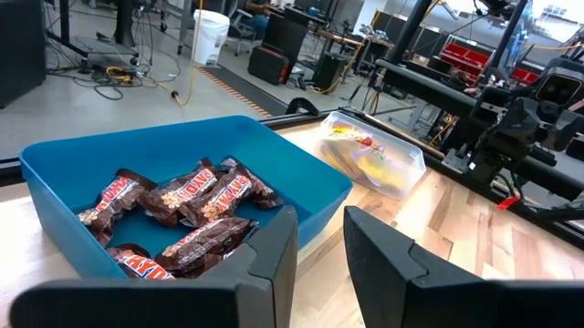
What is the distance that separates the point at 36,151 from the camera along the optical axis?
0.22 metres

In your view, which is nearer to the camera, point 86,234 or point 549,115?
point 86,234

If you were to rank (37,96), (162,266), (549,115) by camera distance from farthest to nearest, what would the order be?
(37,96) > (549,115) > (162,266)

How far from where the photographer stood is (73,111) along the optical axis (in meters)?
2.00

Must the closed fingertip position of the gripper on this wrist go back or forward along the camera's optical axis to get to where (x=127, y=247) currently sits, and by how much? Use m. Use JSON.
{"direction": "forward", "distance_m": 0.112}

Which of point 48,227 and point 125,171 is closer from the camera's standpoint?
point 48,227

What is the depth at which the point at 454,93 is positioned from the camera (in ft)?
3.00

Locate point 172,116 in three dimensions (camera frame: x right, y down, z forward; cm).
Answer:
(-100.9, -42.1, 244.4)

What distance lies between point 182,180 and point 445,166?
1.948ft

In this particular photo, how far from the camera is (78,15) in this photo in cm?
349.6

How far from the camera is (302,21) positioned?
4.13 m

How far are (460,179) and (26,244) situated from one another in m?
0.73

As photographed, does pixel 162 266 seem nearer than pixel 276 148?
Yes

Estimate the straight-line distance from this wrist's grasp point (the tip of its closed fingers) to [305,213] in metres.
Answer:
0.27

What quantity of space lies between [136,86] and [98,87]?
1.082 ft

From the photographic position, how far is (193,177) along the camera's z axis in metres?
0.32

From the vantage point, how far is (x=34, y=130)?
5.575 ft

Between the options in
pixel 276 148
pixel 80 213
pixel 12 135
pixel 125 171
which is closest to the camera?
pixel 80 213

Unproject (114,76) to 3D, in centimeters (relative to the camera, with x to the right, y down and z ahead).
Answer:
(-162.2, -81.1, 263.9)

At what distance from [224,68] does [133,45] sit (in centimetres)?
119.5

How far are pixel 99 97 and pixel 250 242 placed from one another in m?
2.73

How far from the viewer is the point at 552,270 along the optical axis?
462mm

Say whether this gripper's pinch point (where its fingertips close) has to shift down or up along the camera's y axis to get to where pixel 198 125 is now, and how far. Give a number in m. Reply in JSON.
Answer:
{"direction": "up", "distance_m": 0.068}

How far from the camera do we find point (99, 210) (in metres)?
0.24

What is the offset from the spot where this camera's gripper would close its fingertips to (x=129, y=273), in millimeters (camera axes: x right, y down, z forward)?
(-123, 54, 90)

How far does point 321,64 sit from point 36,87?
349.8 centimetres

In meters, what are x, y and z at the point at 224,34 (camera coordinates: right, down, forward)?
(-0.899, -1.693, 3.747)
